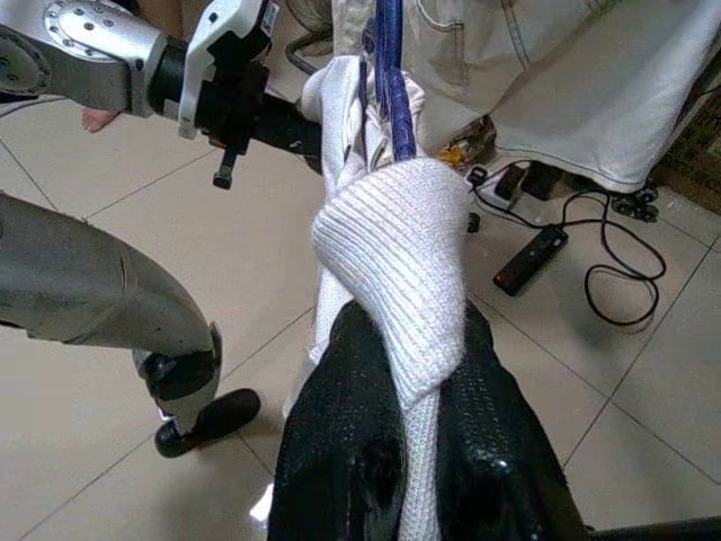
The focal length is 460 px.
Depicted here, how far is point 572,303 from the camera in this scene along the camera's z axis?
3.316 feet

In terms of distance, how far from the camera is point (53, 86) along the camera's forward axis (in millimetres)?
280

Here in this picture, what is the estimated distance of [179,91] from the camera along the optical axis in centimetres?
28.9

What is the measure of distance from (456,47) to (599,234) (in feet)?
2.573

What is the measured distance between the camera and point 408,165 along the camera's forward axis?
0.074m

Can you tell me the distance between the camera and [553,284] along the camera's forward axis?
1.038 meters

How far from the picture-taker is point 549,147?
0.652m

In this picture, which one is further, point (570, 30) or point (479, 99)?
point (479, 99)

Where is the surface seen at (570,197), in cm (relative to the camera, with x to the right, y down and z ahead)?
(55.2, -17.9, 118.2)

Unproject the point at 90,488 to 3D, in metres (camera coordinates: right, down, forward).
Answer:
(-0.487, 0.401, 0.805)

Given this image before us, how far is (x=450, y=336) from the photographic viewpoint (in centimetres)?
6.4

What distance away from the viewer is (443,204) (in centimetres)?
7.1

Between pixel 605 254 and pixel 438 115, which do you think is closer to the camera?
pixel 438 115

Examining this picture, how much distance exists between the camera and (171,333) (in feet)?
1.642

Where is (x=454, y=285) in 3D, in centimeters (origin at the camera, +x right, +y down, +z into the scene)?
(1.4, 0.3, 6.7)

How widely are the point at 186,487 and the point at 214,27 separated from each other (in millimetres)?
802

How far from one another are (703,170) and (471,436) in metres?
1.370

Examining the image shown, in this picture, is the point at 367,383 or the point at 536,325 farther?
the point at 536,325

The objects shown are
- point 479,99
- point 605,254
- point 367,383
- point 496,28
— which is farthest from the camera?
point 605,254

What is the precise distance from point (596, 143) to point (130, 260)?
0.565 meters

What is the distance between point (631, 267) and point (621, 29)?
28.13 inches

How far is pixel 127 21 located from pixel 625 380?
1.021 meters

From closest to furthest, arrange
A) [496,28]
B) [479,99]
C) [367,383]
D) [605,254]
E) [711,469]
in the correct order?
[367,383], [496,28], [479,99], [711,469], [605,254]
